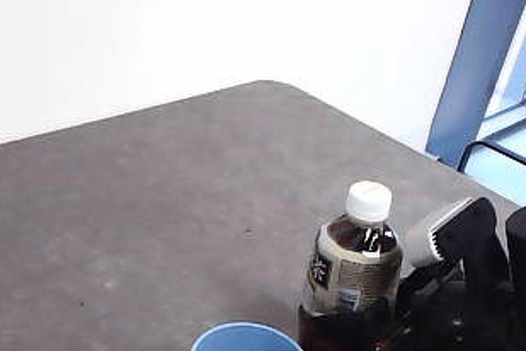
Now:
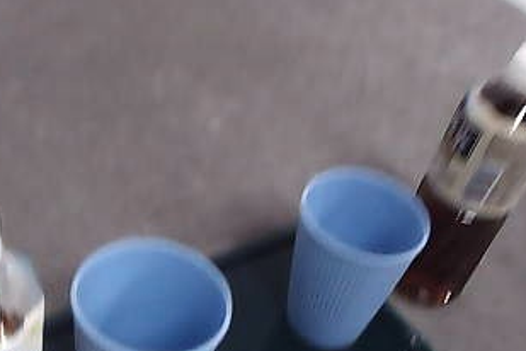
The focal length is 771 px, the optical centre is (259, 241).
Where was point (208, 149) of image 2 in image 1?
[104, 309]
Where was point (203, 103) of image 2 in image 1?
[97, 263]
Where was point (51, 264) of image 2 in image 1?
out of view
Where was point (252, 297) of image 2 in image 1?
out of view
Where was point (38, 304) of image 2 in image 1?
out of view
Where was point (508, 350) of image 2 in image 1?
out of view
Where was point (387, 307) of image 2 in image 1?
out of view
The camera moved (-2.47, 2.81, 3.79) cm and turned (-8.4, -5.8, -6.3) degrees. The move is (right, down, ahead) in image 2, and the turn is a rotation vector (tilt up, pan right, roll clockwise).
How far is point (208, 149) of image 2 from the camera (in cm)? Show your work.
In image 1: (104, 309)
Lens distortion: small
Corrected for the turn = (104, 309) rotated by (8.4, 5.8, 6.3) degrees = (184, 183)
Shift in y = 183 - 149 = 34 px
Pixels from centre = 183 - 241 = -58 px
Depth = (focal length × move down - pixels from centre × move ahead) / shift = (771 × 2.81 - (-58) × 3.79) / 34 = (2166.51 - (-219.82)) / 34 = 2386.33 / 34 = 70.2 cm
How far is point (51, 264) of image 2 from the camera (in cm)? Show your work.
In image 1: out of view, so can't triangulate
Estimated depth ≈ 55.7 cm
